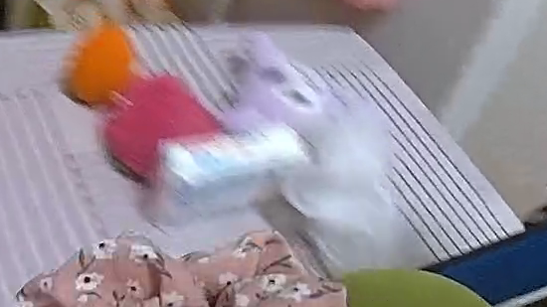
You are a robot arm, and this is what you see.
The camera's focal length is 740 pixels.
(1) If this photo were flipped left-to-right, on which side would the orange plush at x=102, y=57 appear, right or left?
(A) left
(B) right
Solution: B
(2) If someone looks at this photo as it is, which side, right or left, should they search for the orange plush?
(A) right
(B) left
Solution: B
